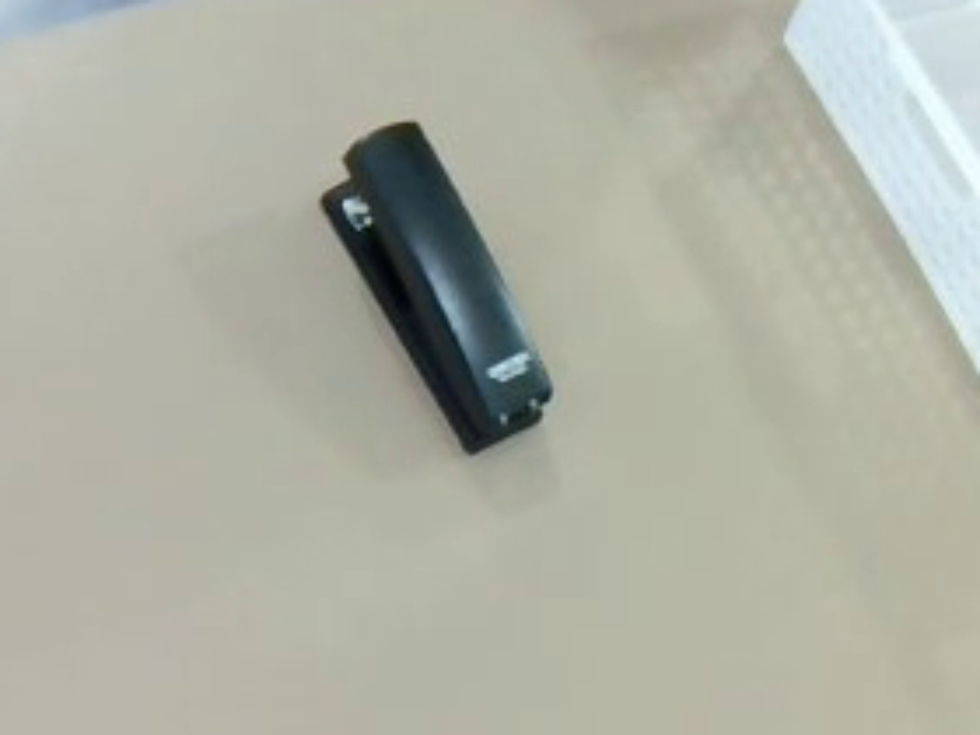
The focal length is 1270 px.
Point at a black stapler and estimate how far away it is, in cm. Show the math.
Pixel: (397, 208)
Edge pixels: (357, 144), (521, 430)
Span in pixels = √((521 − 357)² + (430 − 144)²) = 330 px
Actual span ≈ 11.7 cm
Distance from the camera = focal length × actual span ÷ span in pixels = 1270 × 11.7 ÷ 330 = 45.0 cm
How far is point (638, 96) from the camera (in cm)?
53.5
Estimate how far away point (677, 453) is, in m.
0.486
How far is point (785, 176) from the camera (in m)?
0.537
